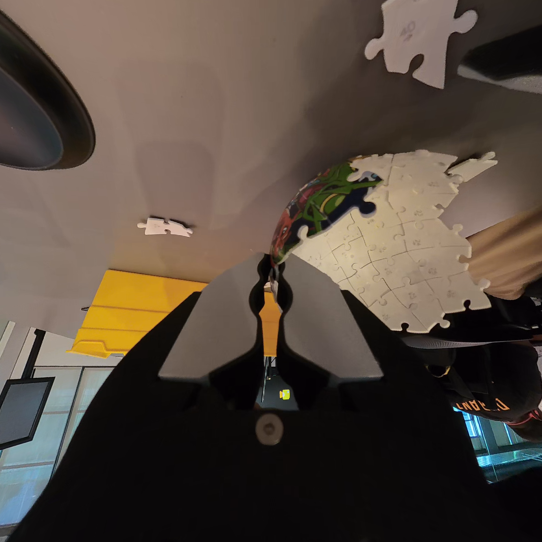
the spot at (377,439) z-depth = 4.7 centimetres
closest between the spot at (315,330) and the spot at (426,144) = the spot at (315,330)
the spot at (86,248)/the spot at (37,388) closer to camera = the spot at (86,248)
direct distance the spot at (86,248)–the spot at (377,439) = 30.4 centimetres
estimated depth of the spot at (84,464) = 4.7 centimetres
